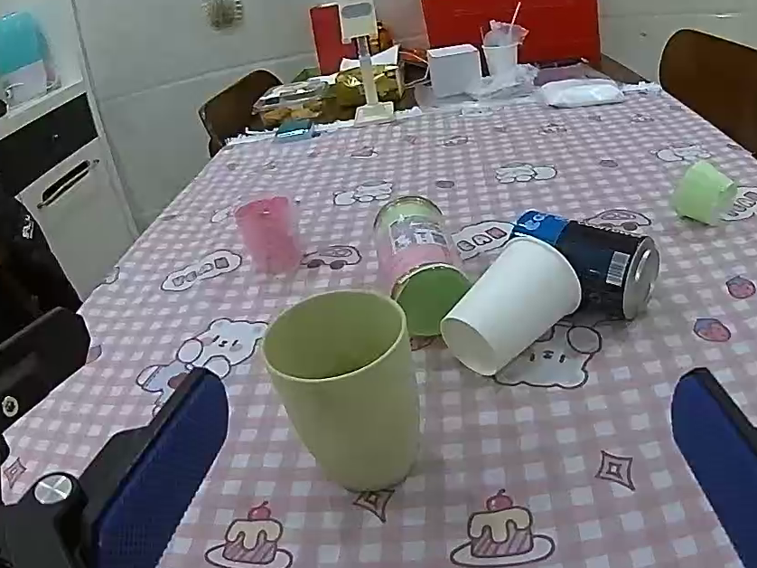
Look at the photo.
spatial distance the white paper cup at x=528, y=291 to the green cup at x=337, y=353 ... 13.9 centimeters
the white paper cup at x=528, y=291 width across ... 5.9 centimeters
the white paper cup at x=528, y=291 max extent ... 10.4 centimeters
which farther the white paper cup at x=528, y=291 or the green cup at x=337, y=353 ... The white paper cup
